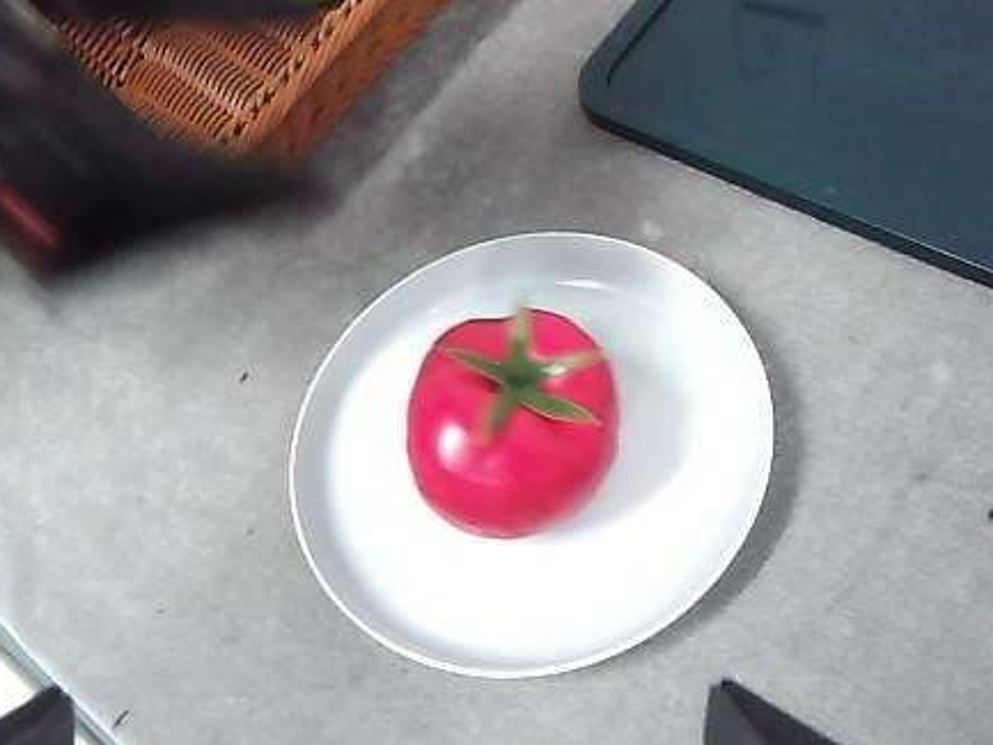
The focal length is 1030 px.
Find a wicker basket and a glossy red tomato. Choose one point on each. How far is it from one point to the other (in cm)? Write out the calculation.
Wicker basket: at (221, 92), depth ~ 53.5 cm
Glossy red tomato: at (512, 409), depth ~ 35.0 cm
Difference in the image plane ~ 21.6 cm
Depth difference = 53.5 - 35.0 = 18.5 cm
Distance = sqrt(difference in the image plane**2 + depth difference**2) = sqrt(21.6**2 + 18.5**2) = 28.4 cm
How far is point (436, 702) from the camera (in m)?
0.380
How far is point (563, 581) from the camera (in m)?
0.380
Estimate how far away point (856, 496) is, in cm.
35.9
